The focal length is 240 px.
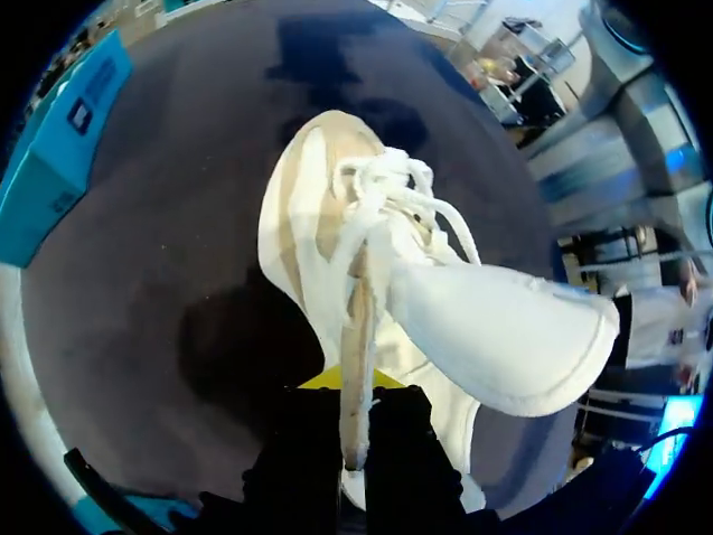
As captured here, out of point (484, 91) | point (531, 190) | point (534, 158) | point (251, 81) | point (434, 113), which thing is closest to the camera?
point (251, 81)

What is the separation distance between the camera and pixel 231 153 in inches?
7.66

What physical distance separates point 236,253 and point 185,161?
12.7 cm

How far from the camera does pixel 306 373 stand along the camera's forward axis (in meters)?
0.180

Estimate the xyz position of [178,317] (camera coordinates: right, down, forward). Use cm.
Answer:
(-15.6, 4.3, 16.2)

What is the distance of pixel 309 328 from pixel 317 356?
0.025 meters

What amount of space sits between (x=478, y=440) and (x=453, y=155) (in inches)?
14.13

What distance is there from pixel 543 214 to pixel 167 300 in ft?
1.646

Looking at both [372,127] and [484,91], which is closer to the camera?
[372,127]

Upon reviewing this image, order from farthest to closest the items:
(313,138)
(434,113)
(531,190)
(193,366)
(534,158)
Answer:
1. (534,158)
2. (531,190)
3. (434,113)
4. (193,366)
5. (313,138)

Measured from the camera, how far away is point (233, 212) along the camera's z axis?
7.38 inches

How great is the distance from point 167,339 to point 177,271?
0.063 meters

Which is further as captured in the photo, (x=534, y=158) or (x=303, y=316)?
(x=534, y=158)

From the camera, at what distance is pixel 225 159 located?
192 millimetres

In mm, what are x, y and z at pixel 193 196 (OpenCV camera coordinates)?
(-156, -69, 180)

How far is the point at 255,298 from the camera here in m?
0.181

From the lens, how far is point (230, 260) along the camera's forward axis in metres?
0.181

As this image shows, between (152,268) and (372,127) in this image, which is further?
(372,127)

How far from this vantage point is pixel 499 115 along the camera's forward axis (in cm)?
140.8

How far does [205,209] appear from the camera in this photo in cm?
18.2

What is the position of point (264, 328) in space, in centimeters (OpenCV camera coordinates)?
(-7.5, 5.0, 17.9)

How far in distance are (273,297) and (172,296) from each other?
3.85 inches

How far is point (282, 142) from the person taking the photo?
8.20 inches
